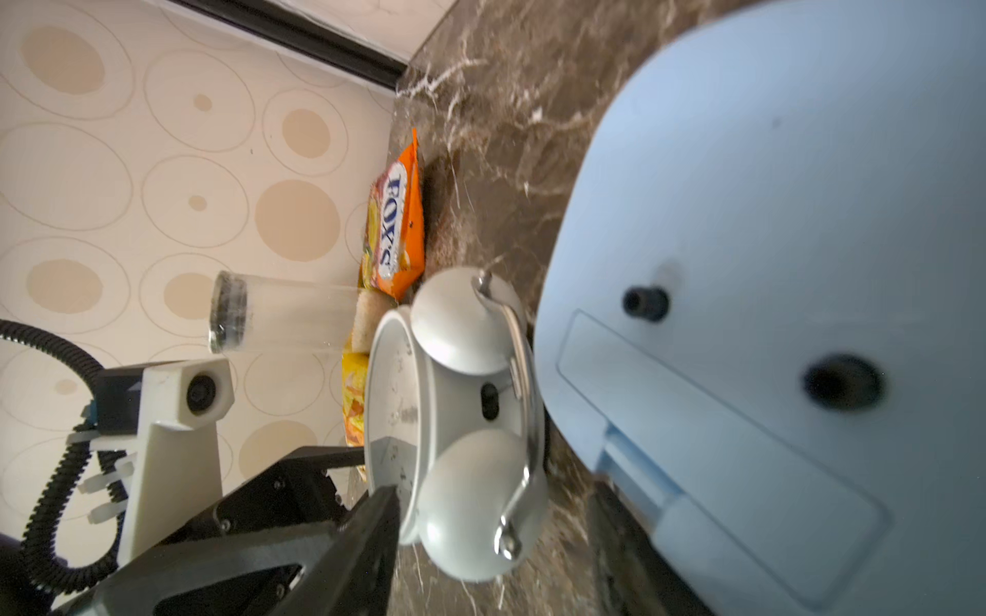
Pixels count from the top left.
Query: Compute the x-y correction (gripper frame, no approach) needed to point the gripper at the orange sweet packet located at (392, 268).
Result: It's 8.9 centimeters to the left and 2.0 centimeters down.
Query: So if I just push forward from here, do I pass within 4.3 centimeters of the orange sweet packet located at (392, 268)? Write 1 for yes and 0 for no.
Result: 0
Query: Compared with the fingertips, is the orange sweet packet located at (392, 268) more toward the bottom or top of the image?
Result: The orange sweet packet located at (392, 268) is nearer the top of the image than the fingertips.
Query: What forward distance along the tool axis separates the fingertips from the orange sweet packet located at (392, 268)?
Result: Estimated 22.2 centimeters.
